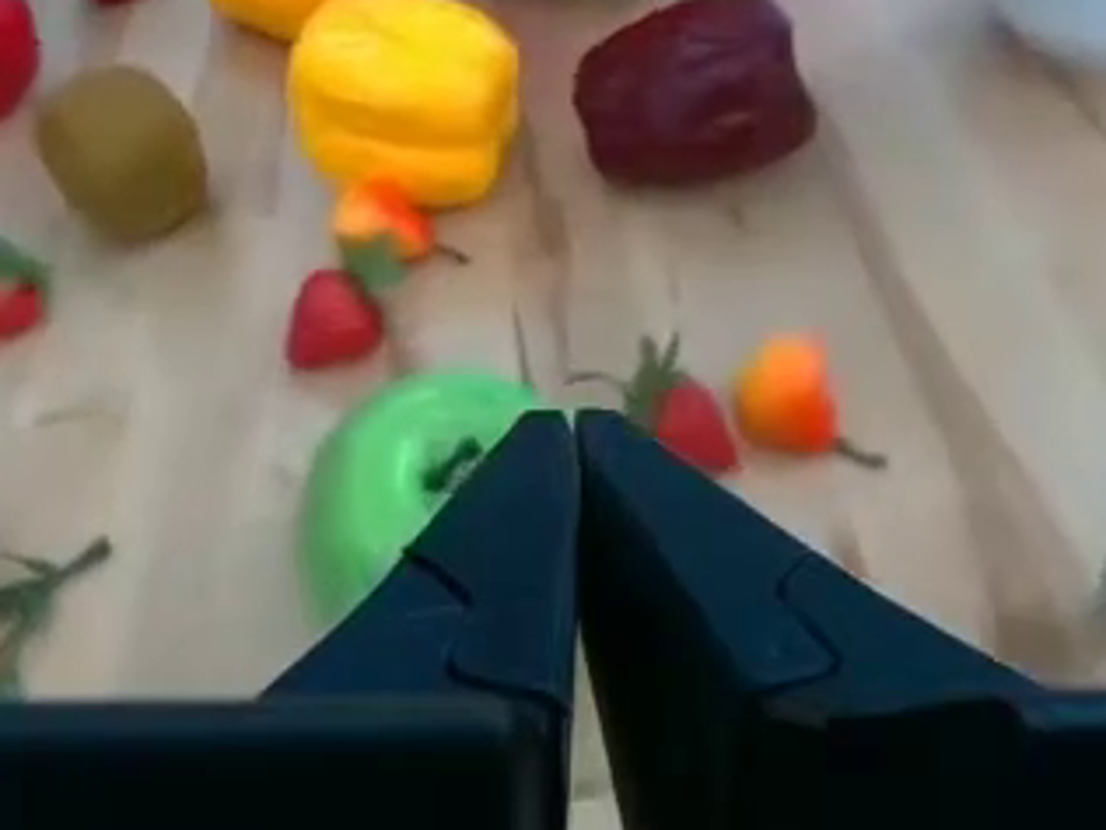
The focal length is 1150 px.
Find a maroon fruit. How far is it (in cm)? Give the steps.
Pixel: (694, 110)
Edge pixels: (584, 124), (792, 63)
Apparent size = √((792 - 584)² + (124 - 63)²) = 217 px
Real size ≈ 7.4 cm
Depth = focal length × real size / apparent size = 1150 × 7.4 / 217 = 39.2 cm
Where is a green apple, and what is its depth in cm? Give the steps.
Pixel: (393, 460)
Edge pixels: (303, 563), (477, 371)
Apparent size = √((477 - 303)² + (563 - 371)²) = 259 px
Real size ≈ 6.3 cm
Depth = focal length × real size / apparent size = 1150 × 6.3 / 259 = 28.0 cm
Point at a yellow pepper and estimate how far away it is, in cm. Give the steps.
Pixel: (400, 61)
Edge pixels: (292, 99), (516, 99)
Apparent size = 516 - 292 = 224 px
Real size ≈ 8.0 cm
Depth = focal length × real size / apparent size = 1150 × 8.0 / 224 = 41.1 cm
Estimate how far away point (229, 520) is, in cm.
34.6
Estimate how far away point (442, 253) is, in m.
0.416
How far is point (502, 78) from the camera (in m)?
0.413
